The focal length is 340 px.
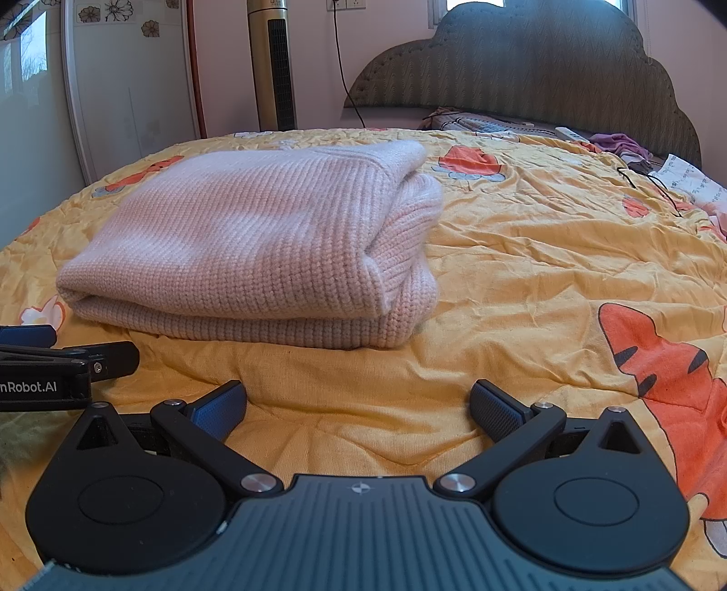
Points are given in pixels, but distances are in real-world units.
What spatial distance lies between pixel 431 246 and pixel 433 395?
13.2cm

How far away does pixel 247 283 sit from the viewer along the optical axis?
140mm

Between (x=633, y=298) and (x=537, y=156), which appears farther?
(x=537, y=156)

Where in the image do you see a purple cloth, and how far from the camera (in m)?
[618, 143], 0.773 m

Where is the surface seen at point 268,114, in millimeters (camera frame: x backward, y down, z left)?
(-952, -620, 292)

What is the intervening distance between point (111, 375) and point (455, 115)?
1303mm

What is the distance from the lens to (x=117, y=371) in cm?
13.3

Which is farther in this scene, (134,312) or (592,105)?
(592,105)

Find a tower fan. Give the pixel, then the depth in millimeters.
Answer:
(273, 64), 842 millimeters

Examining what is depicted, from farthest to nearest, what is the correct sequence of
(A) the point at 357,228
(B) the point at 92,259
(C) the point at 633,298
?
(C) the point at 633,298
(B) the point at 92,259
(A) the point at 357,228

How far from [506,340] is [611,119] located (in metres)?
1.762

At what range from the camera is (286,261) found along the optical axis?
0.138 m

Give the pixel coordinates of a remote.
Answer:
(573, 134)

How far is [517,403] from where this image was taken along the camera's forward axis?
9.6cm

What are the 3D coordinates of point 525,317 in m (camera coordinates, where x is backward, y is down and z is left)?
(-0.175, 0.007, -0.094)

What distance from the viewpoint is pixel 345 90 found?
1.256 metres

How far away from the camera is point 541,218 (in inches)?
10.88

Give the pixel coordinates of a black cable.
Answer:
(672, 202)

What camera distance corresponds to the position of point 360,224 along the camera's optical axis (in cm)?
14.1

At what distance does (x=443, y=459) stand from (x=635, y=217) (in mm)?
415

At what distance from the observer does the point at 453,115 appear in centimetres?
109.5
